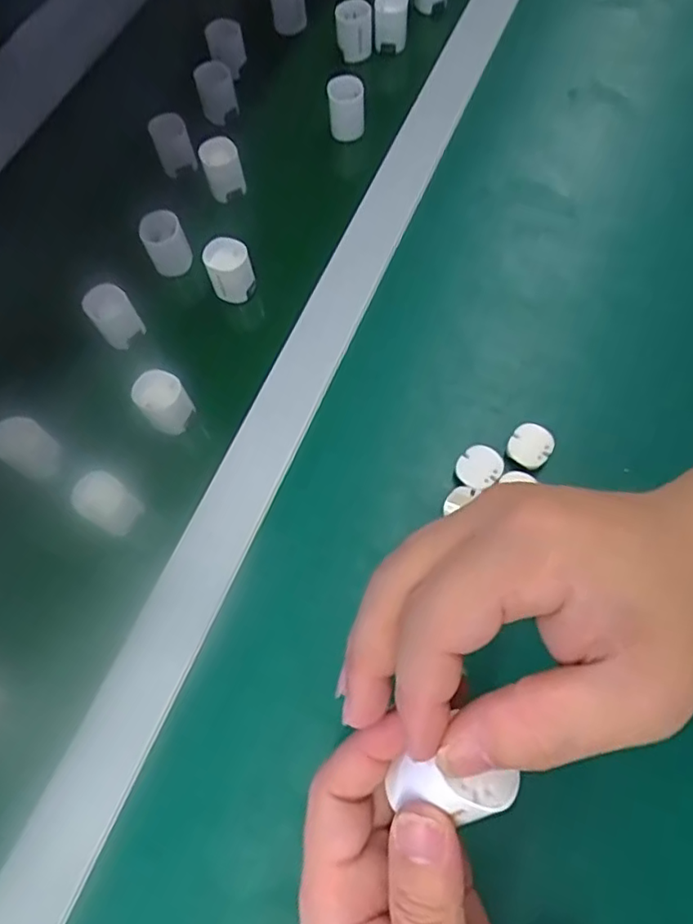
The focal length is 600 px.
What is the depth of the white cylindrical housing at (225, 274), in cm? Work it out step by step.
Edge pixels: (219, 236), (241, 304)
Physical size ≈ 5.0 cm
Apparent size = √((241 − 219)² + (304 − 236)²) = 71 px
Depth = focal length × physical size ÷ apparent size = 600 × 5.0 ÷ 71 = 42.3 cm
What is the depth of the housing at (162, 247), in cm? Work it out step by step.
Edge pixels: (153, 211), (181, 276)
Physical size ≈ 5.2 cm
Apparent size = √((181 − 153)² + (276 − 211)²) = 71 px
Depth = focal length × physical size ÷ apparent size = 600 × 5.2 ÷ 71 = 43.9 cm
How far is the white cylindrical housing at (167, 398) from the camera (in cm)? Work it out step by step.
Edge pixels: (141, 374), (185, 430)
Physical size ≈ 4.5 cm
Apparent size = √((185 − 141)² + (430 − 374)²) = 71 px
Depth = focal length × physical size ÷ apparent size = 600 × 4.5 ÷ 71 = 38.0 cm
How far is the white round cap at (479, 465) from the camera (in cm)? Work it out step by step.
Edge pixels: (454, 468), (504, 468)
Physical size ≈ 3.0 cm
Apparent size = 504 − 454 = 50 px
Depth = focal length × physical size ÷ apparent size = 600 × 3.0 ÷ 50 = 36.0 cm
